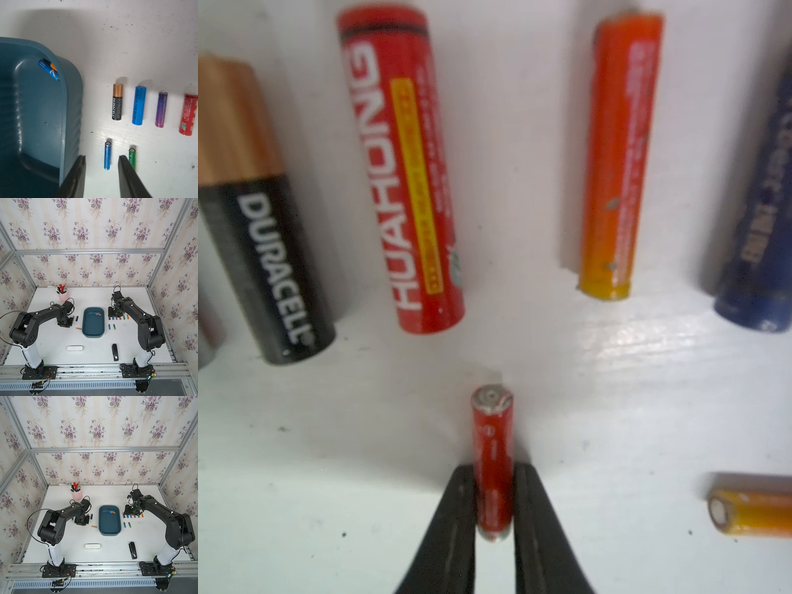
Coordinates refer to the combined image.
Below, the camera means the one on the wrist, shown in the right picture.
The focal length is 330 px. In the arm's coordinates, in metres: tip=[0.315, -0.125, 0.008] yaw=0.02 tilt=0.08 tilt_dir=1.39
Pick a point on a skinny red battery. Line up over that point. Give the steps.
Skinny red battery: at (492, 447)
Spot straight below the gripper: (499, 481)
Error right in the picture ≈ -0.002 m
Error up in the picture ≈ 0.019 m
Picture right, in the arm's axes = (cos(yaw), sin(yaw)) = (cos(0.02), sin(0.02)) = (1.000, 0.020)
Picture up, in the arm's axes = (-sin(yaw), cos(yaw)) = (-0.020, 1.000)
Move = error right × picture right + error up × picture up = -0.002 × (1.000, 0.020) + 0.019 × (-0.020, 1.000) = (-0.002, 0.019) m
Goal = tip + move = (0.315, -0.125) + (-0.002, 0.019) = (0.313, -0.106) m
Length of the move = √((-0.002)² + 0.019²) = 0.019 m
Lined up before the move (within 0.02 m)? 0.019 < 0.02, so yes
